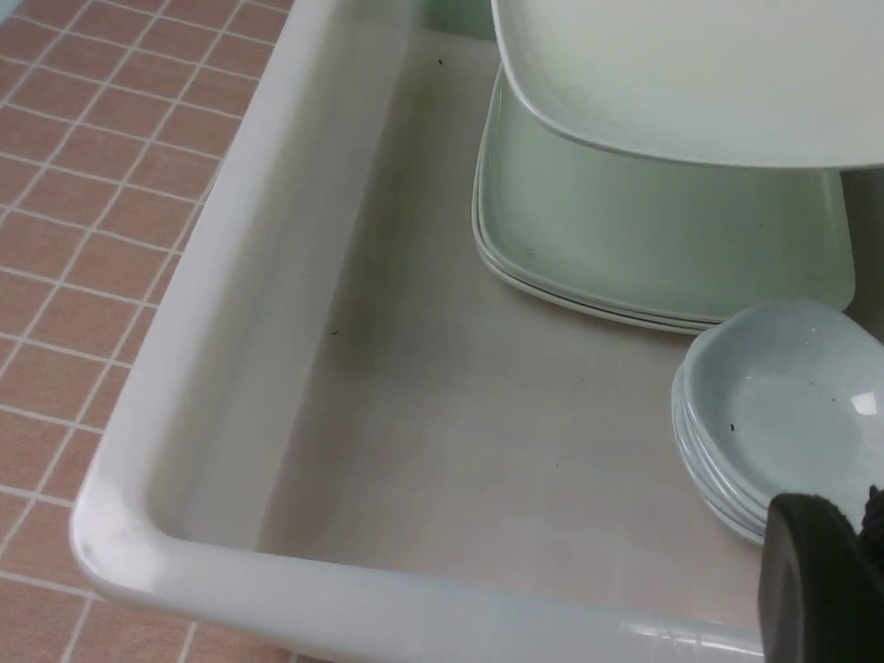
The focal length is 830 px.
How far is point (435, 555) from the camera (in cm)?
41.8
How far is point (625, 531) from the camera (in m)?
0.441
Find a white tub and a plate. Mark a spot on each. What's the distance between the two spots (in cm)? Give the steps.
White tub: pixel (387, 489), depth ≈ 43.3 cm
Plate: pixel (649, 238), depth ≈ 53.6 cm
Difference in the image plane ≈ 20.9 cm
Depth difference = 53.6 − 43.3 = 10.3 cm
Total distance = √(difference in the image plane² + depth difference²) = √(20.9² + 10.3²) = 23.3 cm
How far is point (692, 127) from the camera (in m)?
0.360
